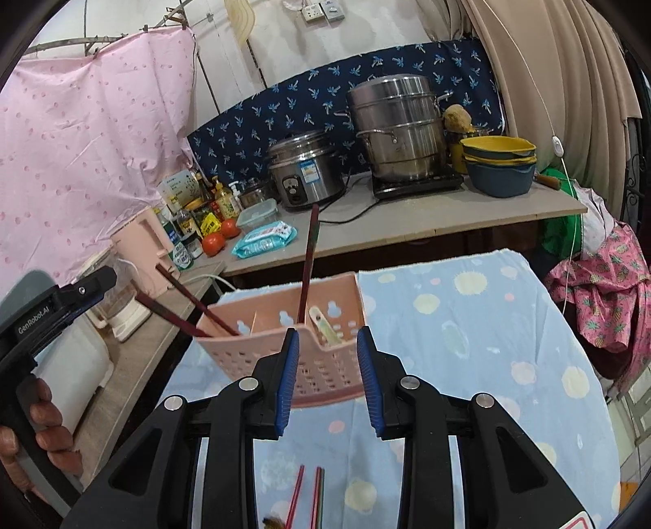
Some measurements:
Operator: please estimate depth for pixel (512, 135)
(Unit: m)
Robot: 0.682 metres
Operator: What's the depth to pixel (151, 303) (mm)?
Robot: 212 millimetres
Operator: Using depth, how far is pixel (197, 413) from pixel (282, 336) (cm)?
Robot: 16.0 centimetres
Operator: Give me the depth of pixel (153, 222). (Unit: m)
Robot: 0.572 metres
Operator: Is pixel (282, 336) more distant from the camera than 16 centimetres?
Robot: yes
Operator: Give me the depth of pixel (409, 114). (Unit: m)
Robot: 0.561 metres
